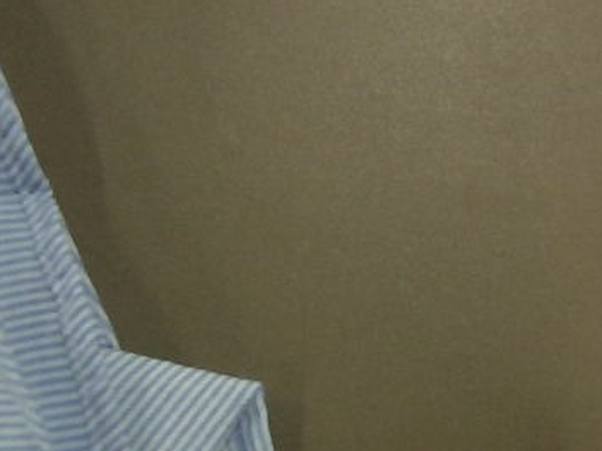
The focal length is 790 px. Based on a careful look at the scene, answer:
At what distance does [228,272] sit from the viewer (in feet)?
0.64

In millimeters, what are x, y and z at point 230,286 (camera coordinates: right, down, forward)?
(-17, 15, 194)

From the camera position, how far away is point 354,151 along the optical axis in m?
0.20

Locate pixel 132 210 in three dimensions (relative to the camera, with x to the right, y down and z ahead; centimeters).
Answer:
(-4.1, -0.3, 19.6)

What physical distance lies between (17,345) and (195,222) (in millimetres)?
50

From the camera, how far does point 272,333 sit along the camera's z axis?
0.629ft

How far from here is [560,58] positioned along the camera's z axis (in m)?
0.21

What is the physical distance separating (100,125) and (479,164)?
3.73 inches

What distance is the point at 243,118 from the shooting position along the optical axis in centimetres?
20.2

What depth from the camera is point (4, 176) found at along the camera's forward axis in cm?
19.3

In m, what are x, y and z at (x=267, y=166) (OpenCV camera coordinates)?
(-0.008, -0.015, 0.200)

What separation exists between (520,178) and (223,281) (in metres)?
0.08

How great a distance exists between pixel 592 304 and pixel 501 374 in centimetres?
3.0

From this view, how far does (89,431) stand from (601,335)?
12.6 cm

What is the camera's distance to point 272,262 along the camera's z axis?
0.20 metres

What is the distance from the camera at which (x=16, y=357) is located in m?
0.18

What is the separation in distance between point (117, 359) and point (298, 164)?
0.215 ft

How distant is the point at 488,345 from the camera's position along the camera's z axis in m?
0.19
